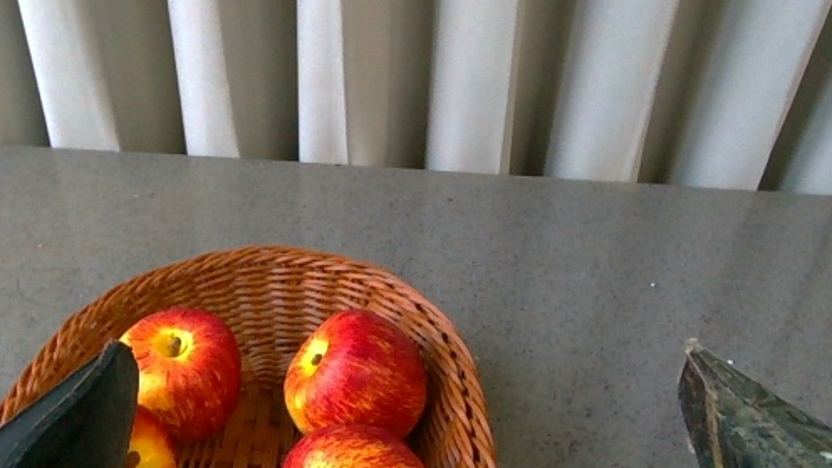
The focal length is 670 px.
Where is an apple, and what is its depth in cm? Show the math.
Pixel: (354, 371)
Endpoints: (288, 369), (425, 374)
Apparent span = √((425 − 288)² + (374 − 369)²) = 137 px
Real span ≈ 7.1 cm
Depth = focal length × real span ÷ apparent span = 670 × 7.1 ÷ 137 = 34.7 cm
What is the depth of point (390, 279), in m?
0.41
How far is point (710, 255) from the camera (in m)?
0.57
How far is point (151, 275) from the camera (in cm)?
41.9
